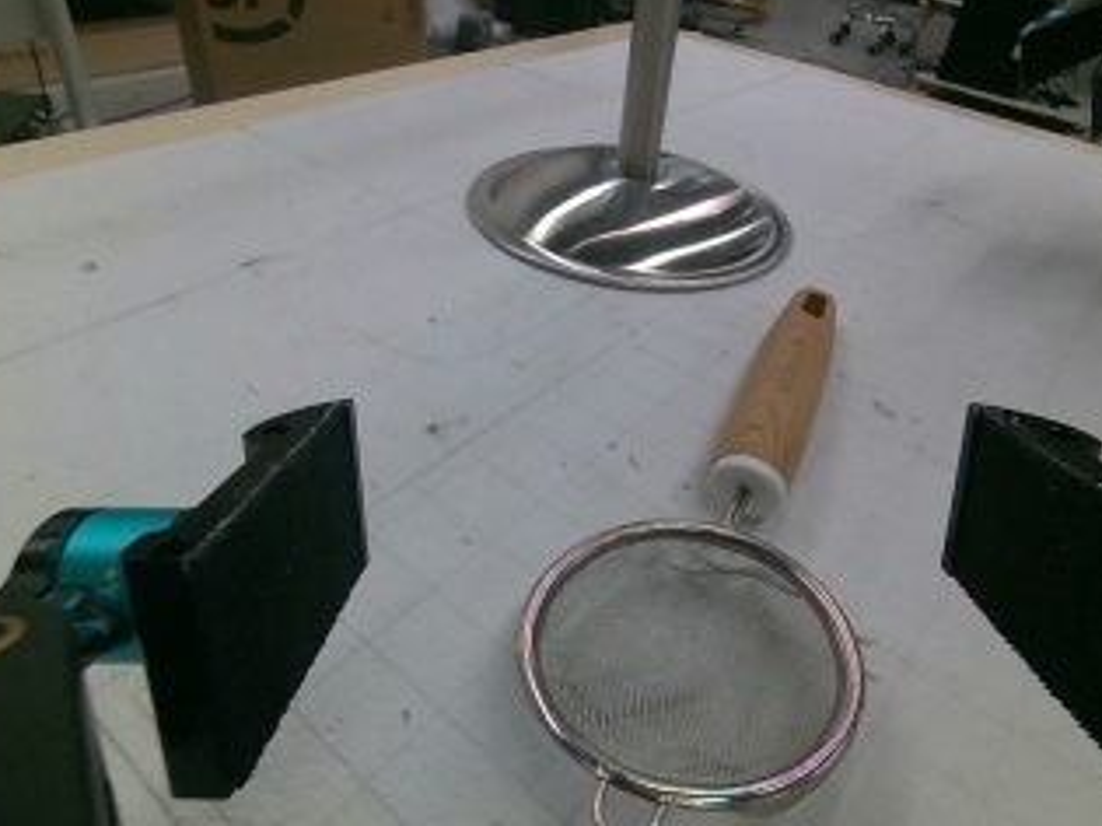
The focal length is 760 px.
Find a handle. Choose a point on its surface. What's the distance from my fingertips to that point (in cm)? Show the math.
Where the fingertips would meet: pixel (649, 449), depth: about 11.2 cm
Handle: pixel (767, 428), depth: about 20.6 cm
Ahead = object depth - fingertip depth = 20.6 - 11.2 = 9.4 cm
Right of the fingertips: about 4.1 cm
Down from the fingertips: about 0.0 cm
Straight-line distance = sqrt(ahead^2 + right^2 + down^2) = sqrt(9.4^2 + 4.1^2 + 0.0^2) = 10.3 cm
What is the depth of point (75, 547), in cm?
7.3
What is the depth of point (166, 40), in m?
2.19
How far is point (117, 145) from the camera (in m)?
0.36
